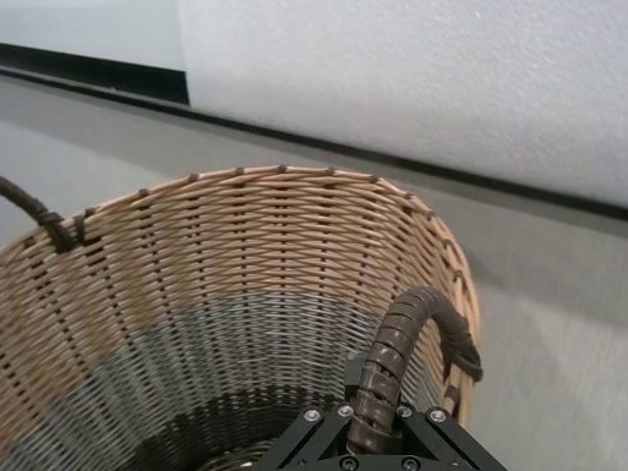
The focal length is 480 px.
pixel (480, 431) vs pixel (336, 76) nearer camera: pixel (336, 76)
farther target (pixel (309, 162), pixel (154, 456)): pixel (309, 162)
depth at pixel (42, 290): 357 mm
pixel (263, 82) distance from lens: 558 mm
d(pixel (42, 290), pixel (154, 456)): 193 mm
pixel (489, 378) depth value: 548 mm
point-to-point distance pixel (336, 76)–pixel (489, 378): 379 mm
